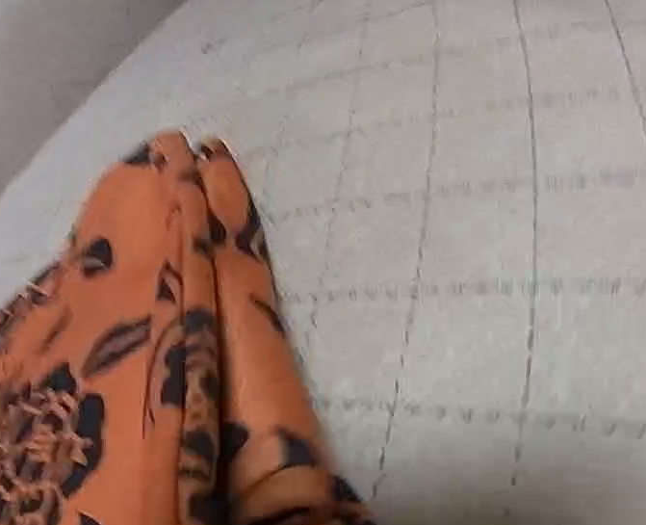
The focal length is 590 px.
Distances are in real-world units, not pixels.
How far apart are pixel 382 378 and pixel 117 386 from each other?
82 mm

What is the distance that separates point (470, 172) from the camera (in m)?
0.181

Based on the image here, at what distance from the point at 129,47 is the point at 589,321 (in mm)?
360

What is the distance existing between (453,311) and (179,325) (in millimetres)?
72

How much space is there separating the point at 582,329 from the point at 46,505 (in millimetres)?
168

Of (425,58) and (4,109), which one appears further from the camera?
(4,109)

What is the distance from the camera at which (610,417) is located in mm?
118

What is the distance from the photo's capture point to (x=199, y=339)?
144 mm

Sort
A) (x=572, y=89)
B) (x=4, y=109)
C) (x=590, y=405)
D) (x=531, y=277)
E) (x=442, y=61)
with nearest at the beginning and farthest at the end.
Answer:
1. (x=590, y=405)
2. (x=531, y=277)
3. (x=572, y=89)
4. (x=442, y=61)
5. (x=4, y=109)

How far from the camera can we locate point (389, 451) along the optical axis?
142 millimetres

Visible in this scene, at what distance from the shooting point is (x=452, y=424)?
0.450 ft

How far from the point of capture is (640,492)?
0.346 ft

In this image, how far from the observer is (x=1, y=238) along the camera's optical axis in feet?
1.303

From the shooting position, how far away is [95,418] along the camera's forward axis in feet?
0.567

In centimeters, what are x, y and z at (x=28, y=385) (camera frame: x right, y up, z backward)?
(-11.5, -4.5, -20.9)

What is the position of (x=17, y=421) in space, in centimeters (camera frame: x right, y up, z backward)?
(-11.7, -5.7, -20.1)

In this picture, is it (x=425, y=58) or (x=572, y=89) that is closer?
(x=572, y=89)
